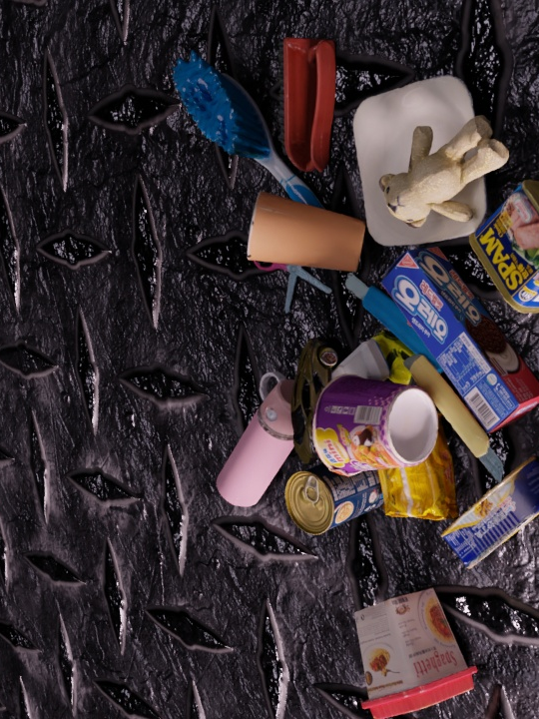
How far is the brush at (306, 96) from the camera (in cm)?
103.2
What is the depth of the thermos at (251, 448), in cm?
119.7
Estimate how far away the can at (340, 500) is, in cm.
108.9
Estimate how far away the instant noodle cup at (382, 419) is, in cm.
97.6
